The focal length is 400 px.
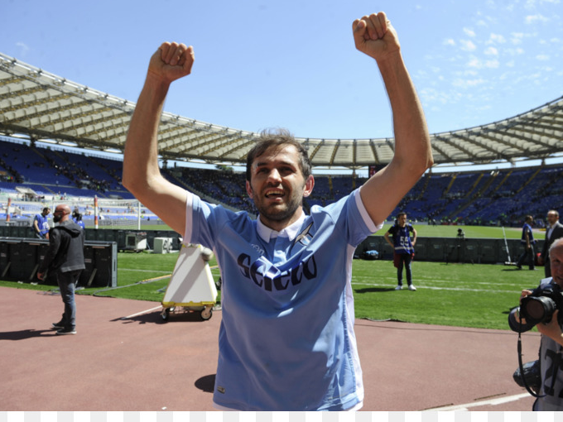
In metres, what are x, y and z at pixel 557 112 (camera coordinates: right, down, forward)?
(22.83, -8.11, 32.21)

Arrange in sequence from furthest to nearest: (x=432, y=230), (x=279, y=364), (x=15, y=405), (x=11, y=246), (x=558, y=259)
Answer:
(x=432, y=230), (x=11, y=246), (x=15, y=405), (x=558, y=259), (x=279, y=364)

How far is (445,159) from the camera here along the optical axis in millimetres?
51832

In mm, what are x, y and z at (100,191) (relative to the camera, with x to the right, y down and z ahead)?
(-21148, -2278, 47735)

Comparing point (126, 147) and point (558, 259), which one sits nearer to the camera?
point (126, 147)

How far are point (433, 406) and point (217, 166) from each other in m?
59.9

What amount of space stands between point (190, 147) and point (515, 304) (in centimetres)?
4588

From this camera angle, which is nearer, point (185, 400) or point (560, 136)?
point (185, 400)

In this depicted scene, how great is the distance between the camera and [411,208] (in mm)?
56896

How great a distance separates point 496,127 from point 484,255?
25.2 meters

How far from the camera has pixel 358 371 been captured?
5.50 feet

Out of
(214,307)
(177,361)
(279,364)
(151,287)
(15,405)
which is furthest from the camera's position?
(151,287)

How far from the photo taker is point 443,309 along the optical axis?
25.2 ft

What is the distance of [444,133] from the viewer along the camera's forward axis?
4154cm

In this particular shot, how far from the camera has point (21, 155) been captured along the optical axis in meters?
45.6

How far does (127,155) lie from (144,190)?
15 centimetres

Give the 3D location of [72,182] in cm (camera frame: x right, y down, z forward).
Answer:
(-2368, -324, 4637)

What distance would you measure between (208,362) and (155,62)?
4.13m

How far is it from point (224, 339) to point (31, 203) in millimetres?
39201

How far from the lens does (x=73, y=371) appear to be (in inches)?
183

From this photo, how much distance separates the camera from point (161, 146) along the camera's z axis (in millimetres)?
46647

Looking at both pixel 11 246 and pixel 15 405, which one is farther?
pixel 11 246

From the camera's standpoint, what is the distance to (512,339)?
5.61 m
